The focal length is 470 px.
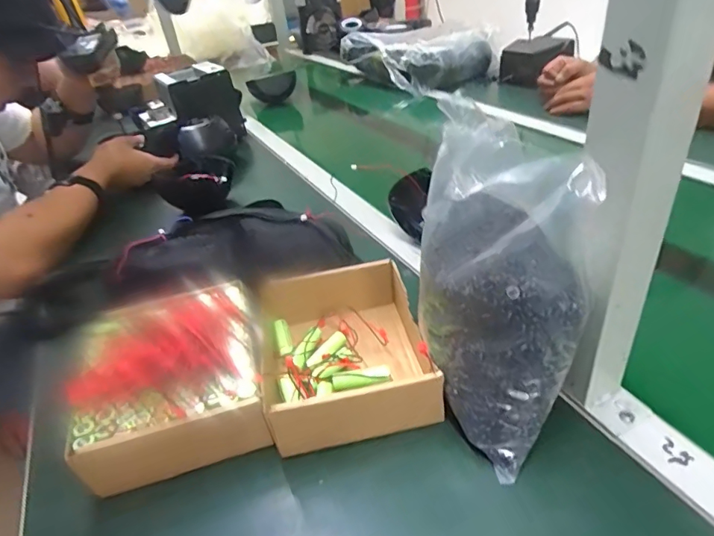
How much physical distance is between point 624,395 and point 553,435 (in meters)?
0.07

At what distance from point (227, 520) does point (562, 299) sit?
269 millimetres

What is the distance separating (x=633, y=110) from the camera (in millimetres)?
249

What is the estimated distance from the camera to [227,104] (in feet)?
3.42

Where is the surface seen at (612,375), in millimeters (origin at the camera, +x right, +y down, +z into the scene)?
(198, 83, 364)

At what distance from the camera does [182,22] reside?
1.85m

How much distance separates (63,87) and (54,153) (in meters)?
0.14

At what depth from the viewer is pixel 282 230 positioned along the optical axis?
0.54m

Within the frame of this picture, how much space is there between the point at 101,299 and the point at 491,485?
0.47 m

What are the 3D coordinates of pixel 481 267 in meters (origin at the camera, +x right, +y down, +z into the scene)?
(0.079, 0.000, 0.298)

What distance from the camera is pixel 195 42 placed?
6.383 feet

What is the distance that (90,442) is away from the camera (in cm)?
32.9

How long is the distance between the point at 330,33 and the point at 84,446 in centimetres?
184.0

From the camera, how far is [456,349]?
13.02 inches

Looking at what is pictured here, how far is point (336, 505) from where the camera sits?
32.6cm

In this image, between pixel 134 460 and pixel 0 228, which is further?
pixel 0 228

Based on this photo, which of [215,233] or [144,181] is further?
[144,181]

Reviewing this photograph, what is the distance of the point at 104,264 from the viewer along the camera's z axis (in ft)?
1.87

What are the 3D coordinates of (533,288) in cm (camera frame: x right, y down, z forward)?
(10.7, 1.2, 28.4)

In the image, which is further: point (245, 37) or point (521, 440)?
point (245, 37)

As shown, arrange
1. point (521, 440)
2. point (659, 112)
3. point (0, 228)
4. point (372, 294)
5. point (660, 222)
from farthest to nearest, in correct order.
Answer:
1. point (0, 228)
2. point (372, 294)
3. point (521, 440)
4. point (660, 222)
5. point (659, 112)

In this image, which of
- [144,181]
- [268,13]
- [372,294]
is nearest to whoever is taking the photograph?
[372,294]

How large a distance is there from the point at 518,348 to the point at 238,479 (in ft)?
0.73
